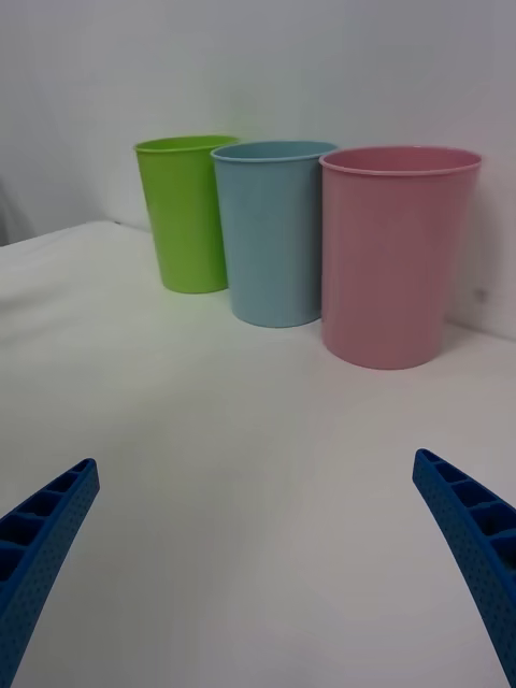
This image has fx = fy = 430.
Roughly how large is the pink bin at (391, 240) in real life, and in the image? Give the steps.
Real size ≈ 26.2 cm
Edge pixels: (400, 146), (400, 368)
Size in pixels = 368 − 146 = 222 px
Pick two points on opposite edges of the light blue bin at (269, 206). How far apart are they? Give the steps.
Real size ≈ 26.6 cm
Edge pixels: (274, 141), (274, 326)
Size in pixels = 326 − 141 = 185 px
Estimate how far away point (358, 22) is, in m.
0.494
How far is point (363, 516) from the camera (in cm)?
33.3
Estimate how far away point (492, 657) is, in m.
0.249
